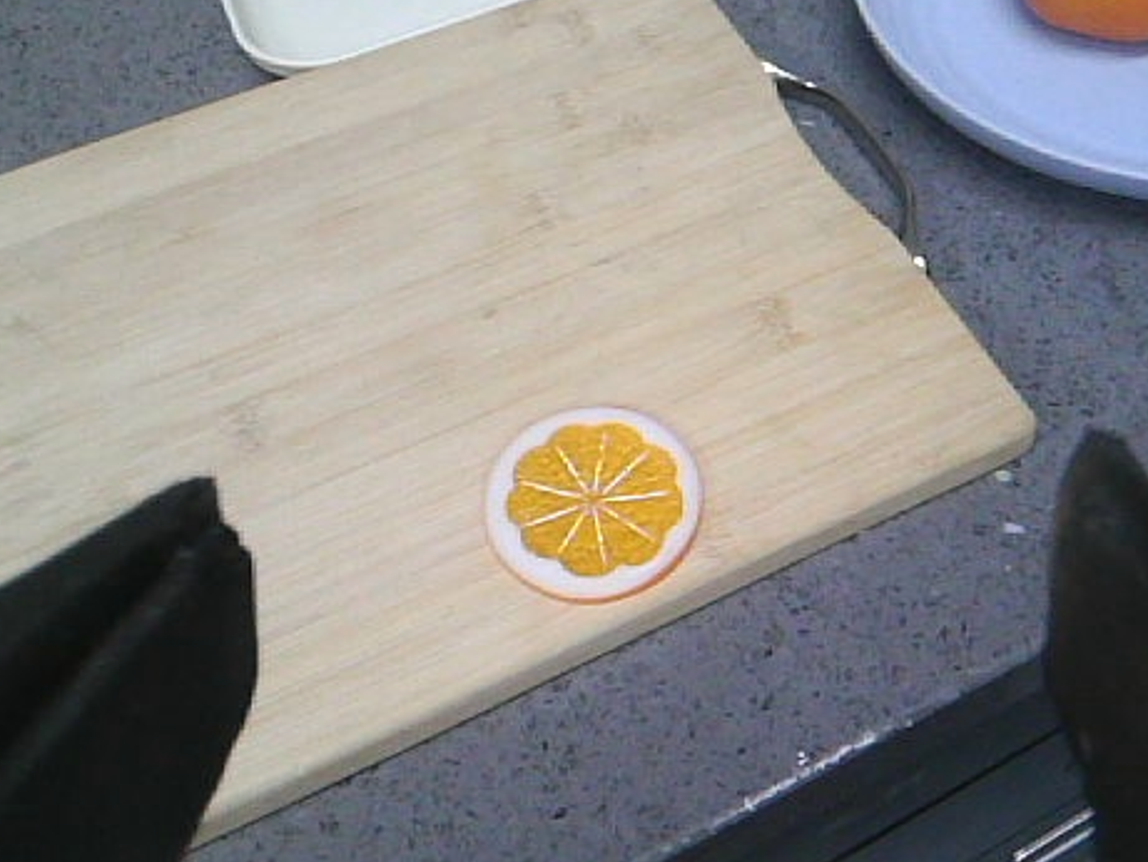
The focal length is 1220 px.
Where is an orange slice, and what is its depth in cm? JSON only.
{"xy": [591, 504], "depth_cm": 32.6}
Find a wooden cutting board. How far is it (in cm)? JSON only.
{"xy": [310, 290], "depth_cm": 38.0}
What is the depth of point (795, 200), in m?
0.391
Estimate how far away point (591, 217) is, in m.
0.391
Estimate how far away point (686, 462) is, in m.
0.333
